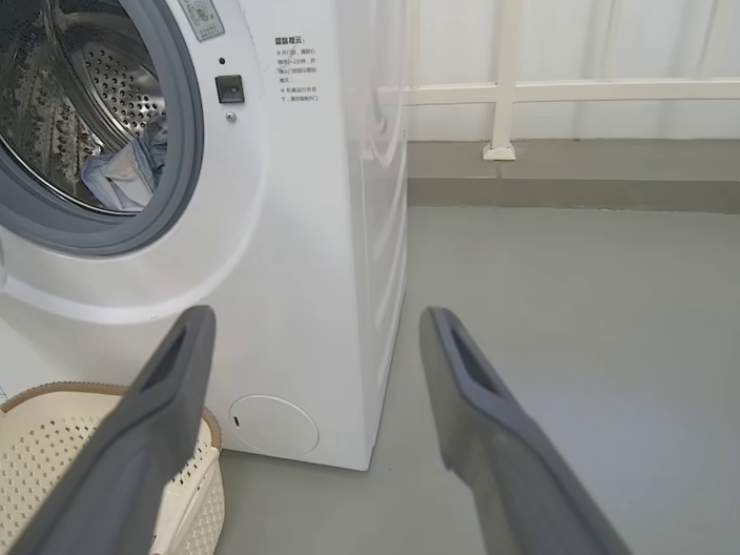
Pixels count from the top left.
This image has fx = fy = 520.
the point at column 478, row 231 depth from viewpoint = 43 inches
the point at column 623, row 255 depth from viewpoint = 39 inches
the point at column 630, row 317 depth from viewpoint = 33 inches
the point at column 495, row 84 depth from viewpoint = 44 inches
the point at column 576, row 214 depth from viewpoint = 45 inches
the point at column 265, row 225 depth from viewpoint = 17 inches
